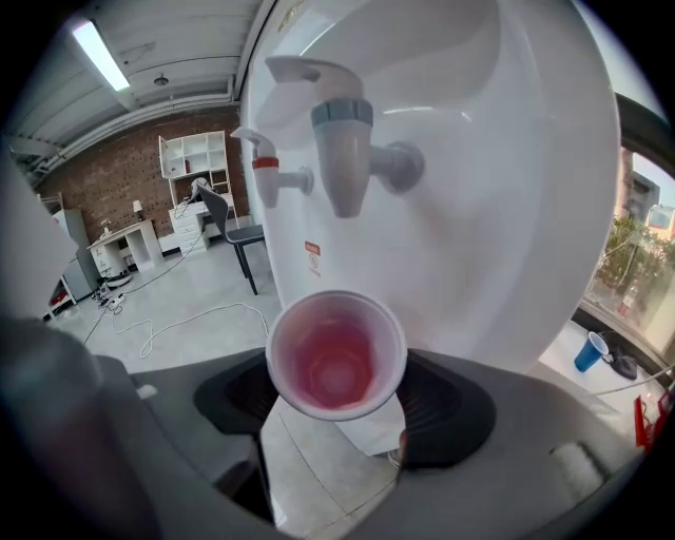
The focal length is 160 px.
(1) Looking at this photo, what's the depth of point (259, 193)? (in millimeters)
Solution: around 129 millimeters
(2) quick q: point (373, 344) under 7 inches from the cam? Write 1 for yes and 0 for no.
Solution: 1
